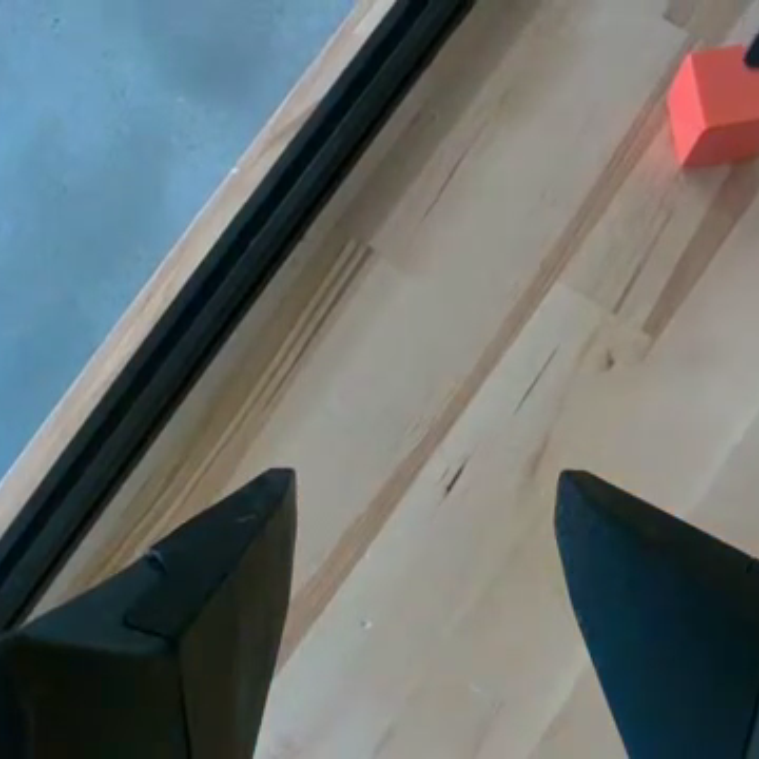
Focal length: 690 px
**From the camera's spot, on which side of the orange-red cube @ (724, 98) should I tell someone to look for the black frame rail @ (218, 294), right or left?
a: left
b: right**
a

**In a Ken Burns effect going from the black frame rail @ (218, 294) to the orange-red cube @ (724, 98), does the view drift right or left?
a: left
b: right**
b

